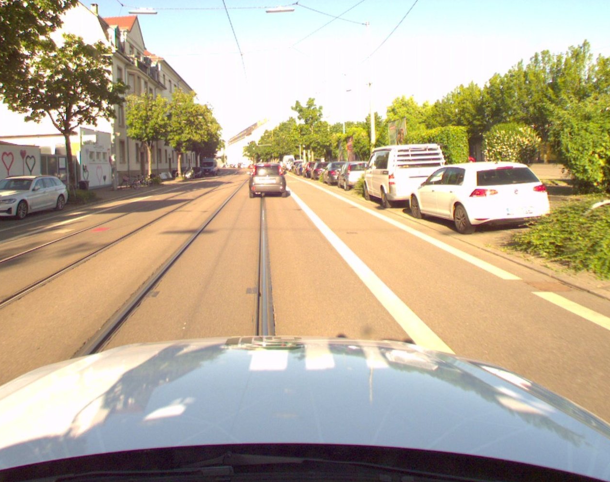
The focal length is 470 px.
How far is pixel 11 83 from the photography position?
1463cm

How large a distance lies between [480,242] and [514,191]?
4.48ft

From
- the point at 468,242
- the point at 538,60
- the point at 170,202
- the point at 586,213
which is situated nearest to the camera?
the point at 586,213

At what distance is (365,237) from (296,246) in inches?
72.7

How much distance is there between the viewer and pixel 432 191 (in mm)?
11566

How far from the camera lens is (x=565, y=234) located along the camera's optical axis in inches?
296

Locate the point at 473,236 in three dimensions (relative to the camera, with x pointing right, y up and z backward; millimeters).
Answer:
(3303, 139, -9910)

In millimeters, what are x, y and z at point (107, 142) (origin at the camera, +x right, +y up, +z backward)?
(-15479, 7414, -34328)

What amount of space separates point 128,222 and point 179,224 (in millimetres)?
1920

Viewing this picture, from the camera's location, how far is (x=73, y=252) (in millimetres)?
8403

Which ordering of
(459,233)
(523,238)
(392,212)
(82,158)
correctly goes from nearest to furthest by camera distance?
1. (523,238)
2. (459,233)
3. (392,212)
4. (82,158)

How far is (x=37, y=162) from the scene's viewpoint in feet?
76.6

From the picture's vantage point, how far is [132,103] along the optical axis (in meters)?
35.2

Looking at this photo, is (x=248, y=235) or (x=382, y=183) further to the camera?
(x=382, y=183)

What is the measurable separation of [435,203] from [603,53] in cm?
3818

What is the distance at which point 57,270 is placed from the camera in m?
7.00

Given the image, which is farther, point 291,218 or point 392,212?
point 392,212

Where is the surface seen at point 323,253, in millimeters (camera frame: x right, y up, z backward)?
(254, -170, -8116)

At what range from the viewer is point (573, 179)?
43.5ft

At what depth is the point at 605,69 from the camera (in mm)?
35563

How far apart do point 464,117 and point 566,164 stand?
44875 millimetres

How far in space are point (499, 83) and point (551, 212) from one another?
158 ft

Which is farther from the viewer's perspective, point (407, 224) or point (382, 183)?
point (382, 183)
